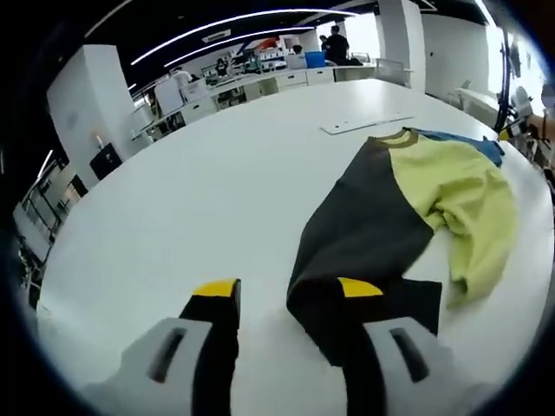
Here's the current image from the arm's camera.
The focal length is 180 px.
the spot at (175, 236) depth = 9.2 inches
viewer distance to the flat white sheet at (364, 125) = 14.5 inches
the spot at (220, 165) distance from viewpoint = 13.8 inches
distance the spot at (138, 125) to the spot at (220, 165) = 83.2 inches
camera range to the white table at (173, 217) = 10.5 inches
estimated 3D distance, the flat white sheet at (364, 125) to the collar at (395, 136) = 3.2 inches
